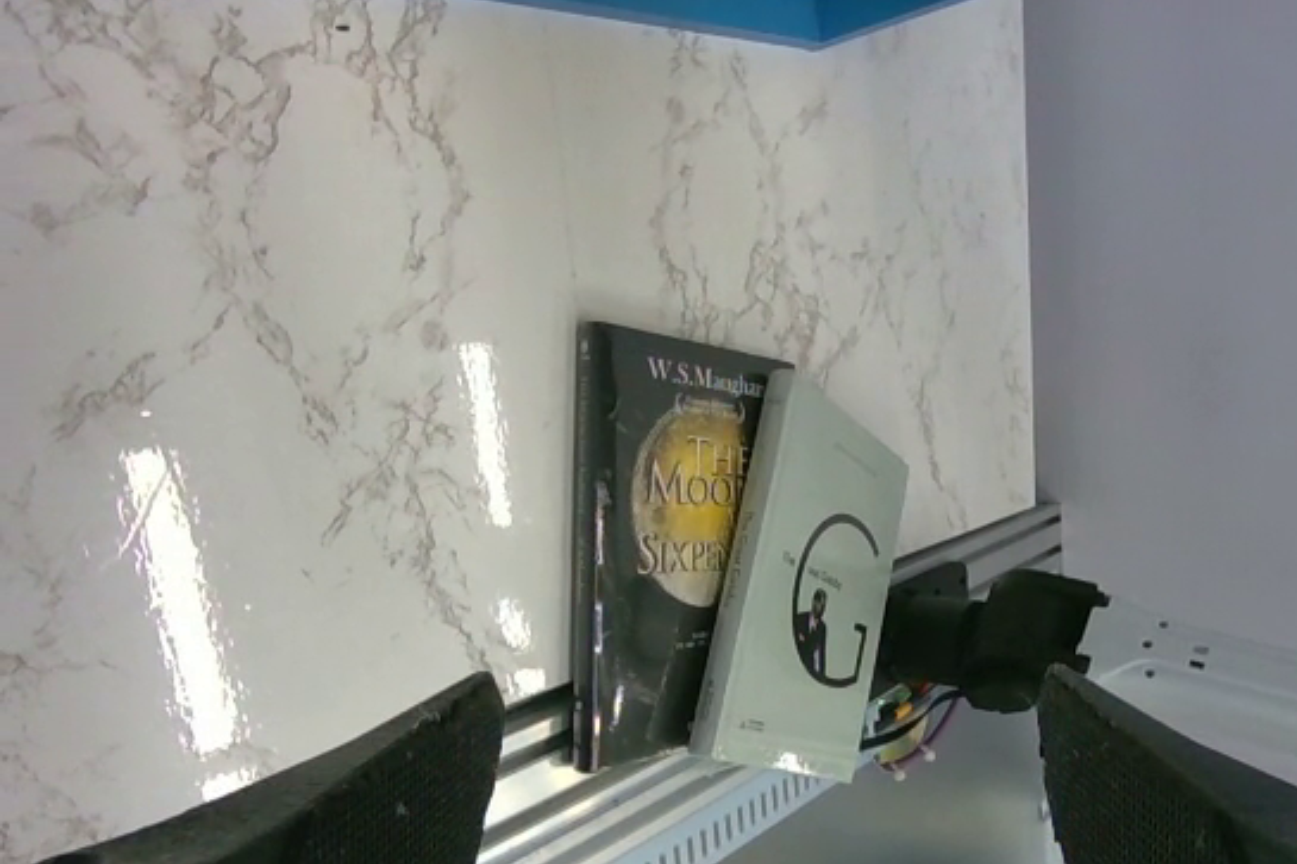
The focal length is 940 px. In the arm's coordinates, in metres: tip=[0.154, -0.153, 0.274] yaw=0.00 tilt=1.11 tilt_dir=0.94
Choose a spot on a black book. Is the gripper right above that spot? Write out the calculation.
Black book: at (669, 410)
Going straight down, the gripper lands at: (175, 584)
Gap right in the image ~ 0.220 m
Gap up in the image ~ 0.074 m
Image right, in the arm's axes = (cos(yaw), sin(yaw)) = (cos(0.00), sin(0.00)) = (1.000, 0.000)
Image up, in the arm's axes = (-sin(yaw), cos(yaw)) = (0.000, 1.000)
Move = gap right * image right + gap up * image up = 0.220 * (1.000, 0.000) + 0.074 * (0.000, 1.000) = (0.220, 0.074) m
Target = tip + move = (0.154, -0.153) + (0.220, 0.074) = (0.374, -0.079) m
Length of the move = sqrt(0.220**2 + 0.074**2) = 0.232 m
Lined up (within 0.02 m)? 0.232 >= 0.02, so no
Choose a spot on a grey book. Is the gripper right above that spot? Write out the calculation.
Grey book: at (817, 534)
Going straight down, the gripper lands at: (175, 584)
Gap right in the image ~ 0.322 m
Gap up in the image ~ 0.008 m
Image right, in the arm's axes = (cos(yaw), sin(yaw)) = (cos(0.00), sin(0.00)) = (1.000, 0.000)
Image up, in the arm's axes = (-sin(yaw), cos(yaw)) = (0.000, 1.000)
Move = gap right * image right + gap up * image up = 0.322 * (1.000, 0.000) + 0.008 * (0.000, 1.000) = (0.322, 0.008) m
Target = tip + move = (0.154, -0.153) + (0.322, 0.008) = (0.476, -0.145) m
Length of the move = sqrt(0.322**2 + 0.008**2) = 0.322 m
Lined up (within 0.02 m)? 0.322 >= 0.02, so no
